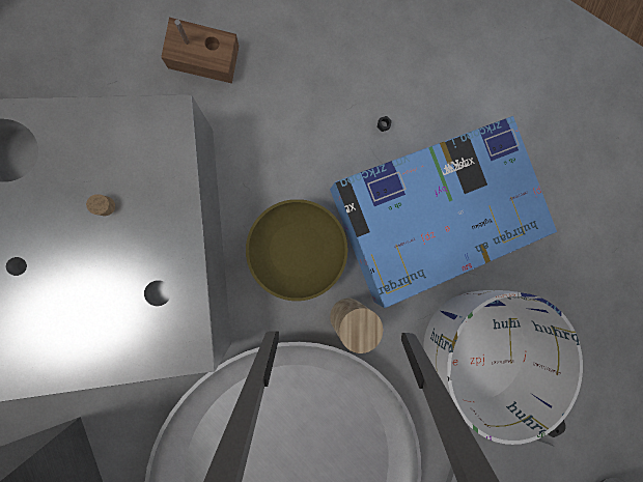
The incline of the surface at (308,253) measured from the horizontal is 0 deg.
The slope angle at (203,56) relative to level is 0 deg.
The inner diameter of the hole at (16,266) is 1.3 centimetres.
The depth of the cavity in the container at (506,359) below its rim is 5.3 centimetres.
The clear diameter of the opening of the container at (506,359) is 12.7 centimetres.
